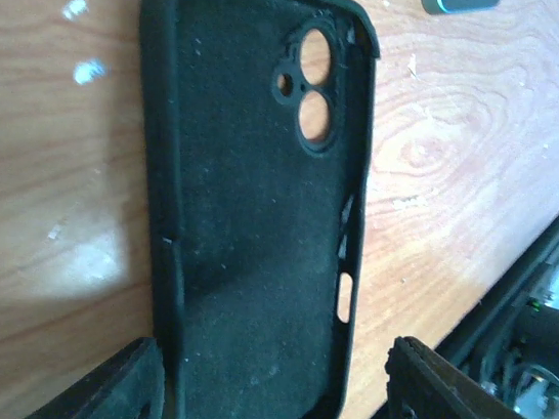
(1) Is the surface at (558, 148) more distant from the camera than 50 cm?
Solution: No.
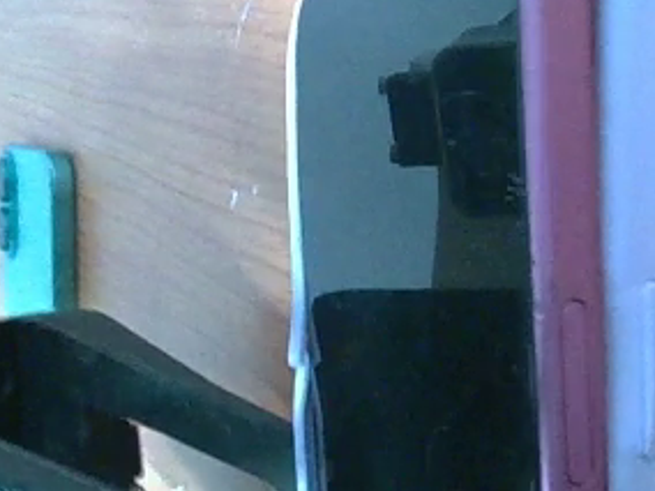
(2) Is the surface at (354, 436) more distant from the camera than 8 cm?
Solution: Yes.
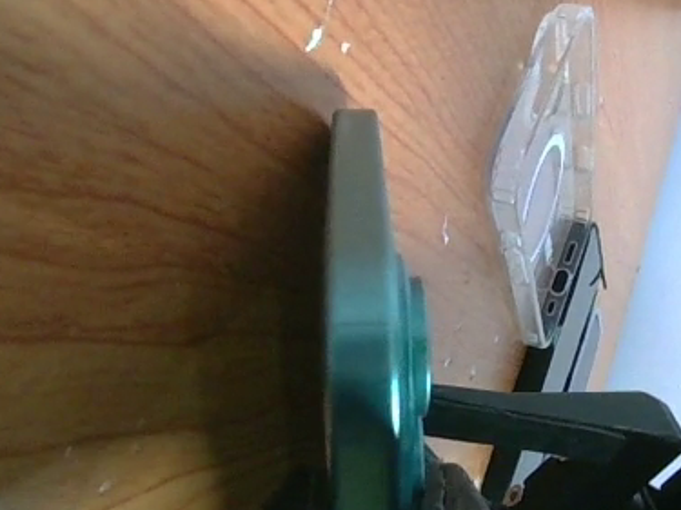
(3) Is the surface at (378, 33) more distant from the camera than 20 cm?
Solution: No.
